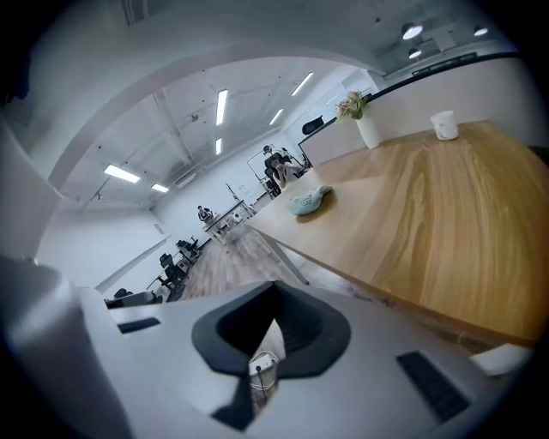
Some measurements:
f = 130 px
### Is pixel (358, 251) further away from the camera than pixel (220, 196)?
No

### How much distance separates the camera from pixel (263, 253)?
Close to 196 cm.

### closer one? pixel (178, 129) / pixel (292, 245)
Pixel (292, 245) is in front.

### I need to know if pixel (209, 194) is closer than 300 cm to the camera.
No

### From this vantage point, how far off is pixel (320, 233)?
I'd say 31 cm.

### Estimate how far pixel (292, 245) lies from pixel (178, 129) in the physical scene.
They're about 430 cm apart.

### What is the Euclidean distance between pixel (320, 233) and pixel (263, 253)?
Looks like 176 cm.

